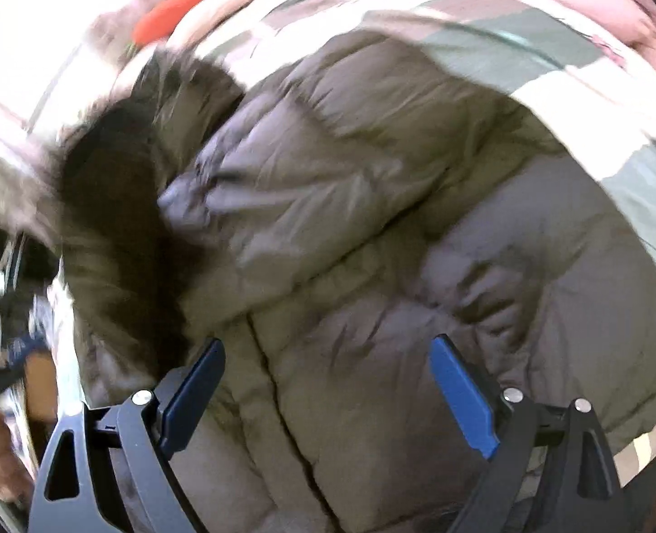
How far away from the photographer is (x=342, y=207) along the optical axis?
0.180 meters

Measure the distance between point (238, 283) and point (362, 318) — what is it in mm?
98

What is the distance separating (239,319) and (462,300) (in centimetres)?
16.5

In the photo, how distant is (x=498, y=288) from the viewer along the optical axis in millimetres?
136

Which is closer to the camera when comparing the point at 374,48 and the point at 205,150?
the point at 374,48

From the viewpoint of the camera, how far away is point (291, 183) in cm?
19.2

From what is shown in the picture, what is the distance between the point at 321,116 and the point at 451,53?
0.656ft

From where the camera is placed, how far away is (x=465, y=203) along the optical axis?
168 millimetres

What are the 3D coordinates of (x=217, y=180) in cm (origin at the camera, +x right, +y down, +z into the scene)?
(-10.0, -7.7, 23.0)

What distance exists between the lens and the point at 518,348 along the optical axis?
119mm

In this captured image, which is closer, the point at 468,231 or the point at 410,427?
the point at 410,427

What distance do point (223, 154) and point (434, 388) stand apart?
0.829 feet

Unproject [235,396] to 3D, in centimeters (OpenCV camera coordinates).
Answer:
(-7.1, 10.1, 19.1)

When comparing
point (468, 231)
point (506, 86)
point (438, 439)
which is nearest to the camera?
point (438, 439)

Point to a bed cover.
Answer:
(537, 44)

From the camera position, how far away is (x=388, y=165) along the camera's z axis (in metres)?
0.176

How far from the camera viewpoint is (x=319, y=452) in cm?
14.4

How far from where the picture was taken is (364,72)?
0.175 metres
